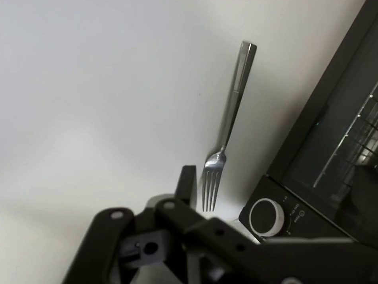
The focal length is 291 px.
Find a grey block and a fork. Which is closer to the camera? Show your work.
Grey block: pixel (160, 238), depth ≈ 11.3 cm
Fork: pixel (231, 117), depth ≈ 34.9 cm
Compare the depths: 11.3 < 34.9
Answer: grey block
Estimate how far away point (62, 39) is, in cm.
25.5
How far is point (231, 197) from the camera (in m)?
0.396
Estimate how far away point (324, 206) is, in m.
0.310
